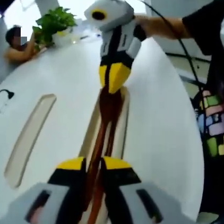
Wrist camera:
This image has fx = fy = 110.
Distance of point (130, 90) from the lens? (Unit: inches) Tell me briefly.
From the lens, point (130, 90) is about 8.9 in away.
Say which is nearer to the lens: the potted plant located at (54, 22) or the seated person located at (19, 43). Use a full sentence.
Checking the potted plant located at (54, 22) against the seated person located at (19, 43), the one with less depth is the potted plant.
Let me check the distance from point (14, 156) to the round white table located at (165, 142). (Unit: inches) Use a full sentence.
The estimated distance from the round white table located at (165, 142) to point (14, 156) is 10.9 in.
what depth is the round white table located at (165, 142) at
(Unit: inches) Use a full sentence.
The round white table located at (165, 142) lies at roughly 5.7 in from the camera.
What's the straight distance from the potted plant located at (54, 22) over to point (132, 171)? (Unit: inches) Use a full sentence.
The distance separating the potted plant located at (54, 22) and point (132, 171) is roughly 37.7 in.
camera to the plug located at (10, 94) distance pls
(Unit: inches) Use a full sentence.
As far as I can tell, the plug located at (10, 94) is 12.1 in from the camera.
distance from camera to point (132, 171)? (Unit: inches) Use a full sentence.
The estimated depth of point (132, 171) from the camera is 3.0 in.
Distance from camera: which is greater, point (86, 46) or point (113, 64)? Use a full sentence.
Looking at point (86, 46) and point (113, 64), the one further back is point (86, 46).
